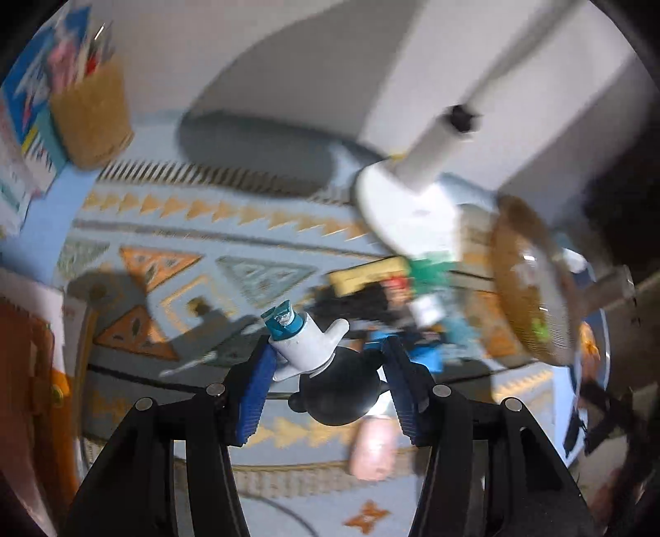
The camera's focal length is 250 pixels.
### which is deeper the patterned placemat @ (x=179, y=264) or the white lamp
the white lamp

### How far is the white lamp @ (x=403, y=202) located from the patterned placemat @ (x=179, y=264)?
23.5 cm

